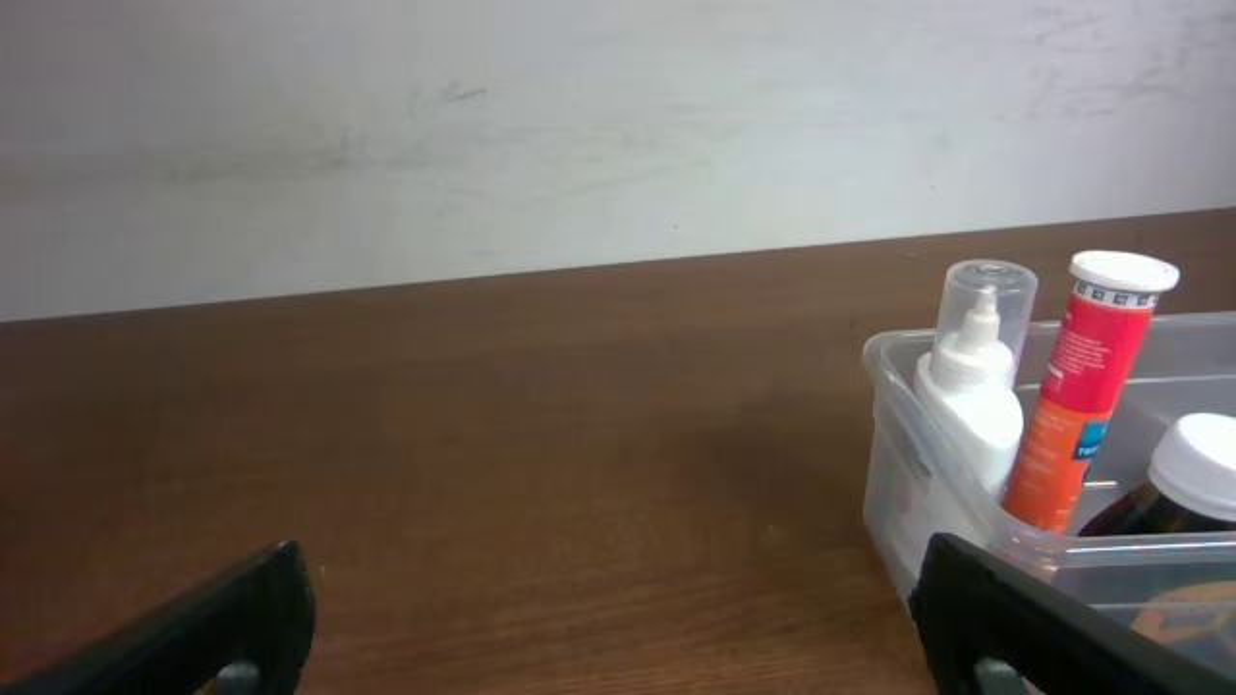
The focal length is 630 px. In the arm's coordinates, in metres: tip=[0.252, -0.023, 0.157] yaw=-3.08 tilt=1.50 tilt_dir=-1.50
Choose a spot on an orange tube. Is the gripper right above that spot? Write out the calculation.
Orange tube: pixel (1082, 387)
Going straight down, the gripper lands: below the picture
Error right in the picture ≈ 0.194 m
Error up in the picture ≈ 0.156 m
Picture right, in the arm's axes = (cos(yaw), sin(yaw)) = (cos(-3.08), sin(-3.08)) = (-0.998, -0.062)
Picture up, in the arm's axes = (-sin(yaw), cos(yaw)) = (0.062, -0.998)
Move = error right × picture right + error up × picture up = 0.194 × (-0.998, -0.062) + 0.156 × (0.062, -0.998) = (-0.184, -0.168) m
Target = tip + move = (0.252, -0.023) + (-0.184, -0.168) = (0.068, -0.191) m
Length of the move = √((-0.184)² + (-0.168)²) = 0.249 m
Lined up (within 0.02 m)? 0.249 ≥ 0.02, so no
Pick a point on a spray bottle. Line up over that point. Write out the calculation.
Spray bottle: pixel (974, 377)
Going straight down, the gripper lands: below the picture
Error right in the picture ≈ 0.135 m
Error up in the picture ≈ 0.140 m
Picture right, in the arm's axes = (cos(yaw), sin(yaw)) = (cos(-3.08), sin(-3.08)) = (-0.998, -0.062)
Picture up, in the arm's axes = (-sin(yaw), cos(yaw)) = (0.062, -0.998)
Move = error right × picture right + error up × picture up = 0.135 × (-0.998, -0.062) + 0.140 × (0.062, -0.998) = (-0.126, -0.148) m
Target = tip + move = (0.252, -0.023) + (-0.126, -0.148) = (0.126, -0.171) m
Length of the move = √((-0.126)² + (-0.148)²) = 0.194 m
Lined up before the move (within 0.02 m)? 0.194 ≥ 0.02, so no
